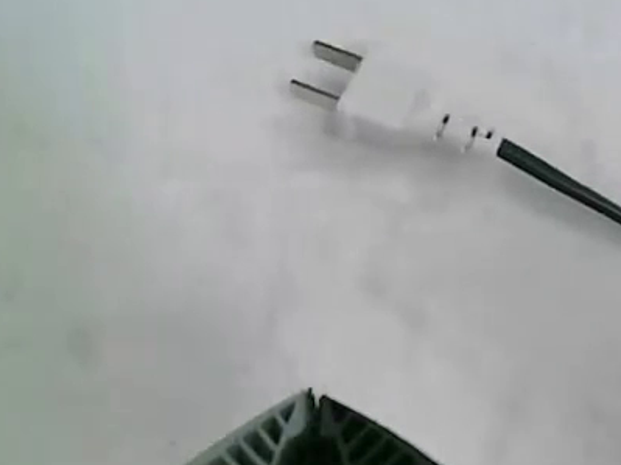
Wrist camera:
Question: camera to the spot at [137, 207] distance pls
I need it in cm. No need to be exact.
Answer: 17 centimetres

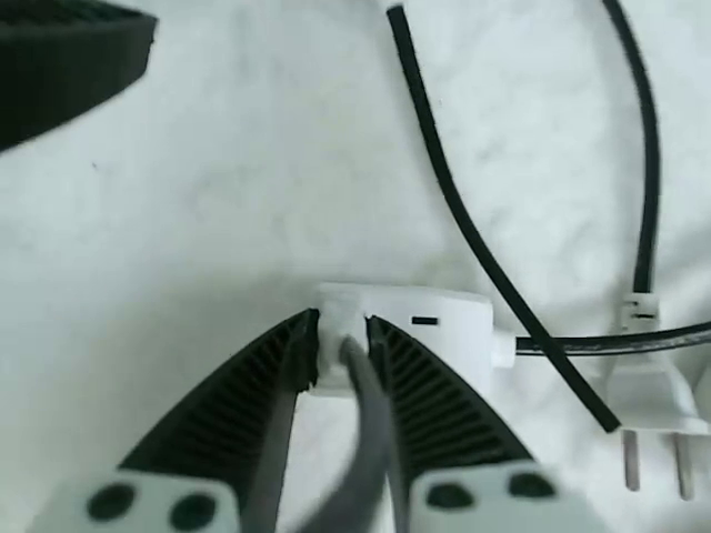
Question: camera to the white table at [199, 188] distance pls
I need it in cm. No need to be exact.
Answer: 15 centimetres

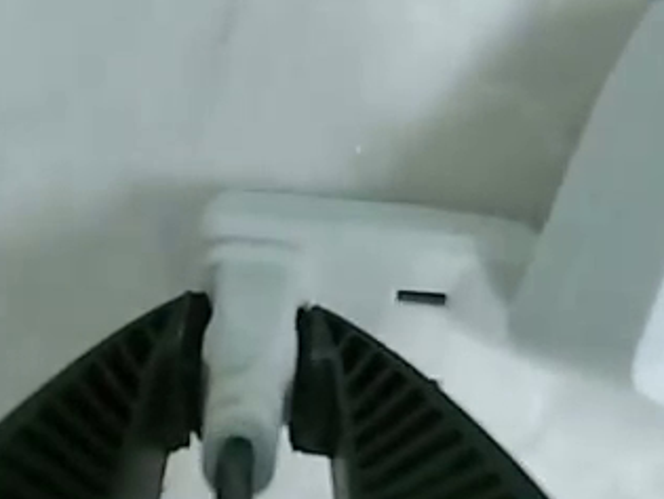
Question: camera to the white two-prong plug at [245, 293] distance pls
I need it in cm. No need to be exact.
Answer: 12 centimetres

